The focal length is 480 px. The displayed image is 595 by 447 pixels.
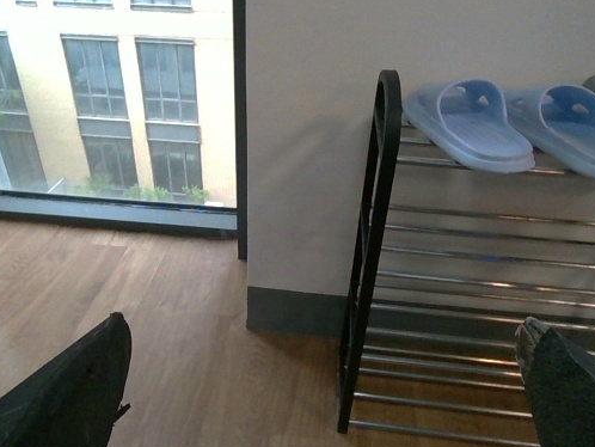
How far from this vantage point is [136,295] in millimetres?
1022

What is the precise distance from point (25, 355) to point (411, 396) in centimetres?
71.0

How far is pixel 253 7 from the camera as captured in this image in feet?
1.999

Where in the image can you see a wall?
(431, 8)

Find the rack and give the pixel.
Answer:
(370, 248)

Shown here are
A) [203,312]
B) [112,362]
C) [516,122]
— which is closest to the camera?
[112,362]

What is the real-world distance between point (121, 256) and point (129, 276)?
3.68 inches

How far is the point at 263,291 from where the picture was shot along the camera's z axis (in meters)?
0.882

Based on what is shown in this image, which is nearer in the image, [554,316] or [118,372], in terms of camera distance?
[118,372]

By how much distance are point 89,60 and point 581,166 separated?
1.079m

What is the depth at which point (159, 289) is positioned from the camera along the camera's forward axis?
3.426ft

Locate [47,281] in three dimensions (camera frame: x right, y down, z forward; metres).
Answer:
(-0.573, 0.133, 1.061)

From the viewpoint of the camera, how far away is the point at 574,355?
0.279 ft

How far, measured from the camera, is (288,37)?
62.5 centimetres

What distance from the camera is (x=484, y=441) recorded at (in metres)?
0.744

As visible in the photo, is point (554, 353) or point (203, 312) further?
point (203, 312)

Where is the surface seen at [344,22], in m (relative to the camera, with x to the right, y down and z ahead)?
(0.059, -0.255, 0.608)

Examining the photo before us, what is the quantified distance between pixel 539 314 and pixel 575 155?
1.407 ft

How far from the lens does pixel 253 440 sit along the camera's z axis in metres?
0.739

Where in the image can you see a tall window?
(87,68)
